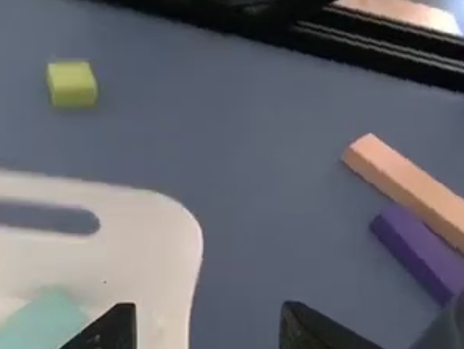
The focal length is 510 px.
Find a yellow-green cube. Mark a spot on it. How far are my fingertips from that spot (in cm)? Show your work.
Where the fingertips would meet: pixel (207, 333), depth ~ 11.0 cm
Yellow-green cube: pixel (72, 85), depth ~ 34.6 cm
Forward = object depth - fingertip depth = 34.6 - 11.0 = 23.6 cm
Right of the fingertips ~ -7.0 cm
Down from the fingertips ~ -12.8 cm
Total distance = sqrt(forward**2 + right**2 + down**2) = sqrt(23.6**2 + (-7.0)**2 + (-12.8)**2) = 27.7 cm
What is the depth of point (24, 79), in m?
0.363
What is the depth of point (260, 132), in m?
0.369
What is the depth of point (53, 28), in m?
0.407
